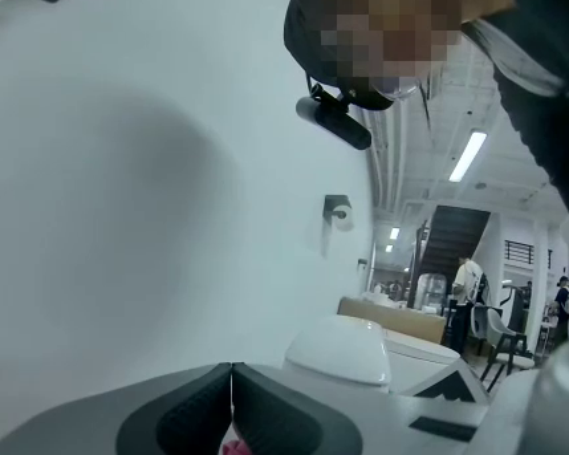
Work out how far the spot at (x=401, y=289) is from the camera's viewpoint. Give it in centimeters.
519.5cm
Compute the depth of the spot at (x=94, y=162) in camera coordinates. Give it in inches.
6.0in
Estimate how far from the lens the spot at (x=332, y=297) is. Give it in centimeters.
127.5cm
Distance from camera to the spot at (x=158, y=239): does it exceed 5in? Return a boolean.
True
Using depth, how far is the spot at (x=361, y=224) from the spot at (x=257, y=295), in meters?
2.122m
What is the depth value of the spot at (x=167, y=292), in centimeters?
23.5cm
